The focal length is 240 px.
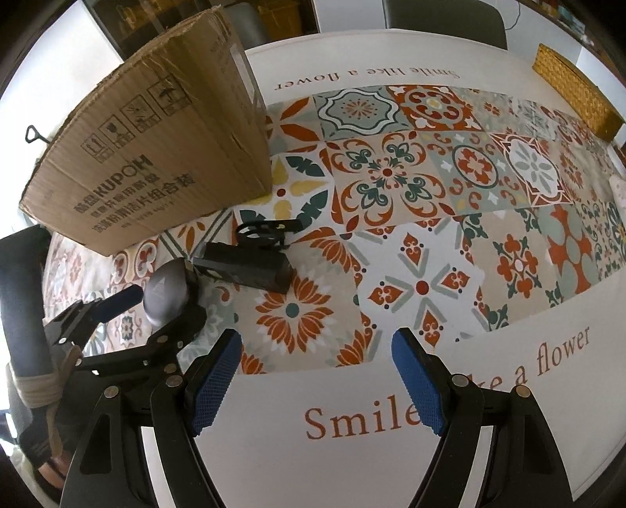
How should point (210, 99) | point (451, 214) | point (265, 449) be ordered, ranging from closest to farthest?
1. point (210, 99)
2. point (265, 449)
3. point (451, 214)

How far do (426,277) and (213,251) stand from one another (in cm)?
15.0

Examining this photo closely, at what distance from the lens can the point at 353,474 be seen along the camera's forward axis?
122 mm

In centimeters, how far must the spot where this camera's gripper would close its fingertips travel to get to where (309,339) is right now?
3.0

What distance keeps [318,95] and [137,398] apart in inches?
12.54

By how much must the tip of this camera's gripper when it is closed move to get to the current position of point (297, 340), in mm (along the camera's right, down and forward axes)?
(-14, 12, 29)

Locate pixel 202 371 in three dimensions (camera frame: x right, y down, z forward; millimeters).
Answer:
(-44, 39, 79)

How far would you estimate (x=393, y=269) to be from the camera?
162mm

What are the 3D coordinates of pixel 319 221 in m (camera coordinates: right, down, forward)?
(0.002, -0.037, 0.182)

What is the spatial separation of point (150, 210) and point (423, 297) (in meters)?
0.232

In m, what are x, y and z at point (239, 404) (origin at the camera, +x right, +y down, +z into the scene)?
(-0.056, 0.099, 0.150)

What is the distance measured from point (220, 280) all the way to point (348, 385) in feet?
0.407

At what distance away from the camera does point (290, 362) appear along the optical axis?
0.506 feet

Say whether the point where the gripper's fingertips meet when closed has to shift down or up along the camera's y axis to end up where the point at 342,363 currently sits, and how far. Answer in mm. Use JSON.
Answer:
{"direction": "down", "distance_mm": 25}

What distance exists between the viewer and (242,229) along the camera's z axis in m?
0.185

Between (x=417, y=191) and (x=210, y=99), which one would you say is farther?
(x=417, y=191)

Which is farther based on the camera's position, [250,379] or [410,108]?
[410,108]

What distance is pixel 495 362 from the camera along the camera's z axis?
12.8cm

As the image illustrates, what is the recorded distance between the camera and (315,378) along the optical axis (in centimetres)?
14.8

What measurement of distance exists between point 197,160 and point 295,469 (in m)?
0.228

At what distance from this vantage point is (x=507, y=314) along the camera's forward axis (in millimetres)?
136

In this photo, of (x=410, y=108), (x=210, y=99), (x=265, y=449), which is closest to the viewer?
(x=210, y=99)

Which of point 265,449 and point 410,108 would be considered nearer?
point 265,449

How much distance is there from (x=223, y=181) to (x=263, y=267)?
77mm

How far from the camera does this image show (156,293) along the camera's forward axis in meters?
0.157

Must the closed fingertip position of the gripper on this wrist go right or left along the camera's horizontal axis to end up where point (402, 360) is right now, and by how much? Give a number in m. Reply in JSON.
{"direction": "right", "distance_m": 0.038}

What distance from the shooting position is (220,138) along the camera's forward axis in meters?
0.126
